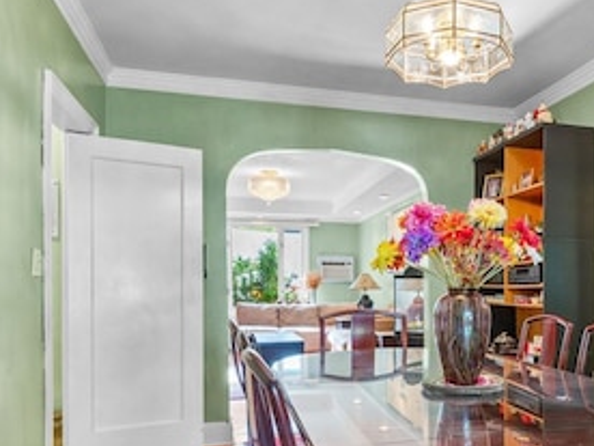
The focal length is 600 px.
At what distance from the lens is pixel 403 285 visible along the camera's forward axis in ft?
33.8

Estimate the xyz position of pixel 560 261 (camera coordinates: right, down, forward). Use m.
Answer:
(1.71, 0.24, 3.61)

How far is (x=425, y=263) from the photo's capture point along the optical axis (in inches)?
77.1

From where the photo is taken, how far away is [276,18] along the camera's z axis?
3.54 metres

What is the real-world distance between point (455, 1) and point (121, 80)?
2978 mm

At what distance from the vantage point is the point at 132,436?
3.86 metres

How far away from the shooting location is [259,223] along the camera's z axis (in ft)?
40.0

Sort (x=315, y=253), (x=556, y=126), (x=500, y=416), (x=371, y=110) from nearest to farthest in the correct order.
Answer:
(x=500, y=416) → (x=556, y=126) → (x=371, y=110) → (x=315, y=253)

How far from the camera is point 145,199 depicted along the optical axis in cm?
411

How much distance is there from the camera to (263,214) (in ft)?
36.9

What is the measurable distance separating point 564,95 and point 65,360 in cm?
371

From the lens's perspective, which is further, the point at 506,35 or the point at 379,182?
the point at 379,182

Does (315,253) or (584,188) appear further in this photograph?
(315,253)

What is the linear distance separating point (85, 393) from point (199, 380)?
2.23ft

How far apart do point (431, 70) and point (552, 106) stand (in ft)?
6.76

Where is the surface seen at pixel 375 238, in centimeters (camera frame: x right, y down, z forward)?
(157, 31, 1143)

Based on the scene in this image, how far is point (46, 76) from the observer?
10.3ft

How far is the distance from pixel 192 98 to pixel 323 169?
3.80 m

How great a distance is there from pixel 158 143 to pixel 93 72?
59 cm

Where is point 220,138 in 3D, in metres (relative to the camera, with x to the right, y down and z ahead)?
(-0.51, -0.59, 4.64)

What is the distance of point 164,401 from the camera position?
13.0ft

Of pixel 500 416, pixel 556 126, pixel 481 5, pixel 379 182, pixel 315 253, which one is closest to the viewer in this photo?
pixel 500 416

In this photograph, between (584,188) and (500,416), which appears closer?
(500,416)
